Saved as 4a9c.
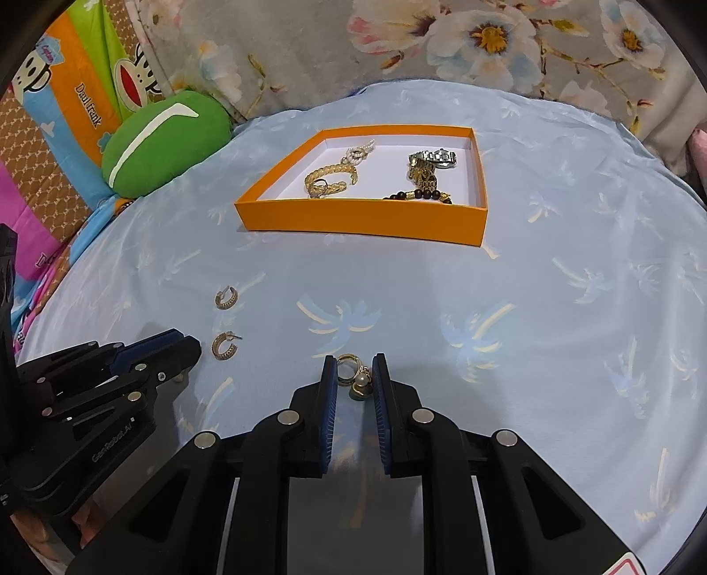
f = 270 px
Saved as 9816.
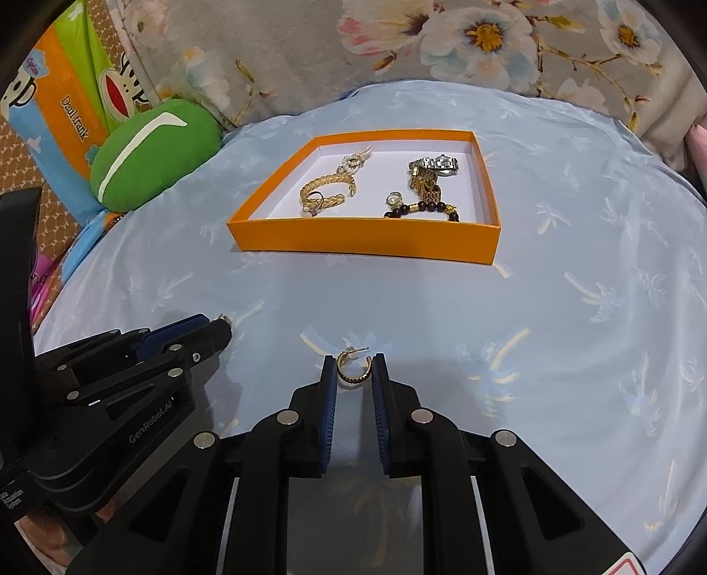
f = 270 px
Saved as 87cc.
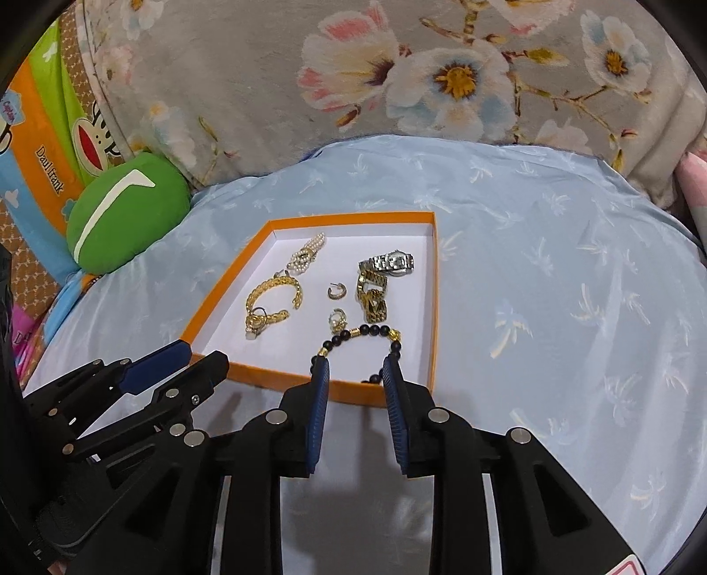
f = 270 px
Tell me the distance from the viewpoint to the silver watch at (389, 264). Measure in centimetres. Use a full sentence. The camera sees the silver watch at (389, 264) at a depth of 25.7cm.
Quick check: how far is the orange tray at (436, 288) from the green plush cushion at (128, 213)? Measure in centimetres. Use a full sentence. The vector from the orange tray at (436, 288) to the green plush cushion at (128, 213) has a length of 63.4cm.
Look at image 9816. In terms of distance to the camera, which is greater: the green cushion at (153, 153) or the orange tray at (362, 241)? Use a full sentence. Between the green cushion at (153, 153) and the orange tray at (362, 241), the one lying at greater depth is the green cushion.
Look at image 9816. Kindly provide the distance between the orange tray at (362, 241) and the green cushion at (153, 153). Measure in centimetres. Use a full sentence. As the crow flies, the orange tray at (362, 241) to the green cushion at (153, 153) is 58.6cm.
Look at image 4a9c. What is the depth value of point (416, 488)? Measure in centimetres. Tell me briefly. Measured from the camera, point (416, 488) is 9.3cm away.
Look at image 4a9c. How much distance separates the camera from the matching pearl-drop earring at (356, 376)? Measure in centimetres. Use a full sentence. Looking through the camera, the matching pearl-drop earring at (356, 376) is about 12.7cm away.
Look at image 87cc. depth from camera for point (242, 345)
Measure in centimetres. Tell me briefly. Point (242, 345) sits 23.0cm from the camera.
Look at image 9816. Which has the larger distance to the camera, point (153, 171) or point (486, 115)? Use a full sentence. Of point (153, 171) and point (486, 115), the more remote from the camera is point (153, 171).
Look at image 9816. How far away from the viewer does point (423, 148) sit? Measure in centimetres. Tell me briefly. The range from the camera to point (423, 148) is 29.9cm.
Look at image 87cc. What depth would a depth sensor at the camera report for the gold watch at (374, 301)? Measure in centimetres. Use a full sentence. From the look of it, the gold watch at (374, 301) is 22.9cm from the camera.
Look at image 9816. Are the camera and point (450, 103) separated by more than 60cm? no
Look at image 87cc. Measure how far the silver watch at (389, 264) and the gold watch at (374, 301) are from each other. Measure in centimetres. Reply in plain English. Straight-line distance, the silver watch at (389, 264) to the gold watch at (374, 301): 4.8cm.
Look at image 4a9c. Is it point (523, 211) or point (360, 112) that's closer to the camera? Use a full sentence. Of point (523, 211) and point (360, 112), the one in front from the camera's view is point (523, 211).
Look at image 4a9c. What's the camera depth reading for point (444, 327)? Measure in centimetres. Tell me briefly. The distance from the camera to point (444, 327) is 14.3cm.
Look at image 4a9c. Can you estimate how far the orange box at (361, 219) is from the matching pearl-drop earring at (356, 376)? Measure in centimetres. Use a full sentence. The distance from the matching pearl-drop earring at (356, 376) to the orange box at (361, 219) is 11.6cm.
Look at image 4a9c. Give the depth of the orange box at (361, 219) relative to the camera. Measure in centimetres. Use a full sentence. From the lens, the orange box at (361, 219) is about 19.5cm away.
